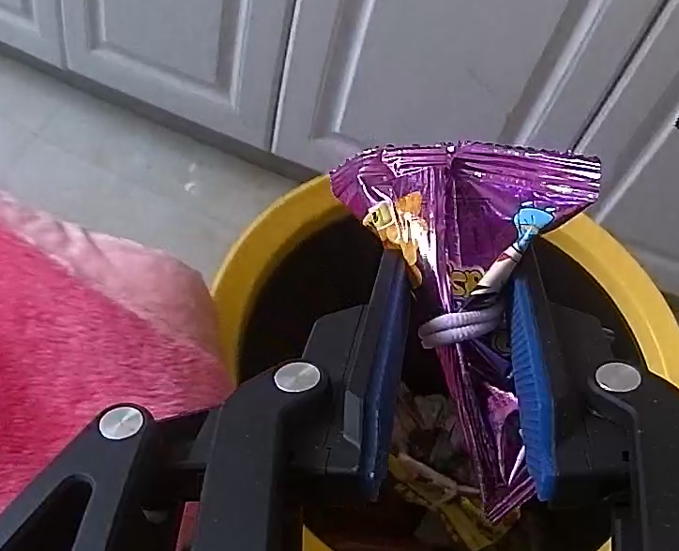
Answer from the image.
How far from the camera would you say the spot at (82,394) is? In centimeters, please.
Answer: around 19.1 cm
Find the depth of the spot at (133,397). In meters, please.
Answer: around 0.196 m
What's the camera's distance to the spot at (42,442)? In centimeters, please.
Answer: around 17.8 cm
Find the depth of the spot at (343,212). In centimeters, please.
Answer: around 33.7 cm
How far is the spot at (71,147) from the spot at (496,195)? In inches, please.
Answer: around 38.9 in
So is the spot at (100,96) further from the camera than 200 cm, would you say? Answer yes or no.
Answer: no
